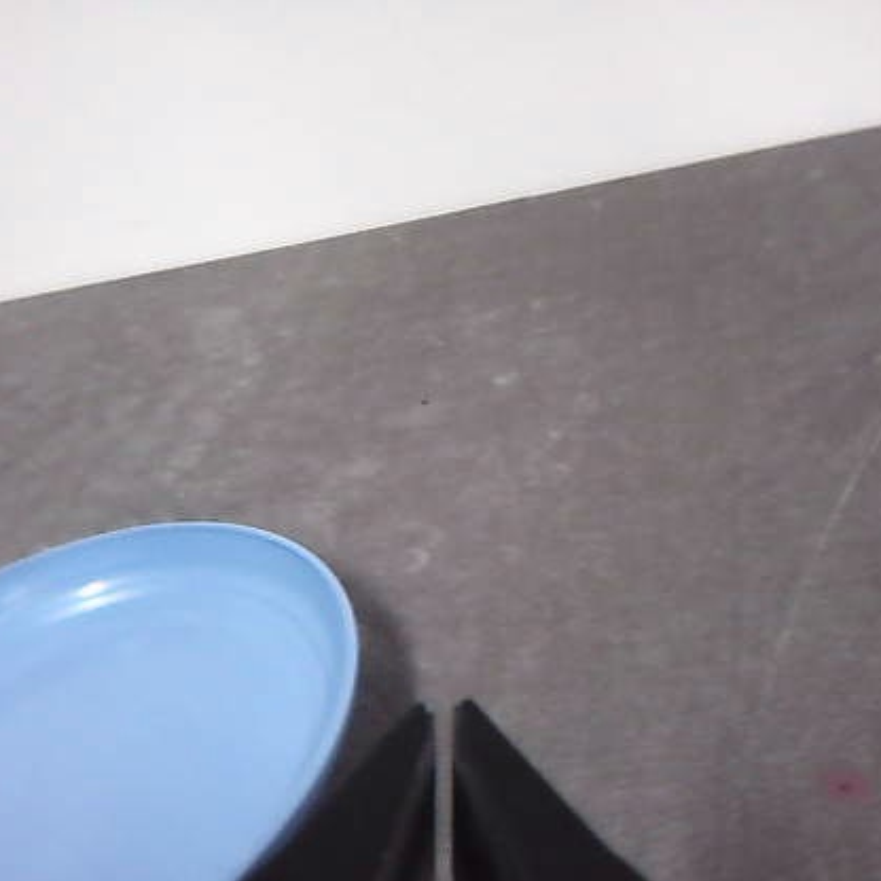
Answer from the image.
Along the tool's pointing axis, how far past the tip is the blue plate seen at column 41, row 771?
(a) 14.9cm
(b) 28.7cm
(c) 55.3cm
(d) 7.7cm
(a)
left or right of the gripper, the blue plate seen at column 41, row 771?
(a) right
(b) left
(b)
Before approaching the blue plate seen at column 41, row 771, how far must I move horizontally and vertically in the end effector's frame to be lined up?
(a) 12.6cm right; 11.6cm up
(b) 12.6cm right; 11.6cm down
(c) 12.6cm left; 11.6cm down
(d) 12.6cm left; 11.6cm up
(c)
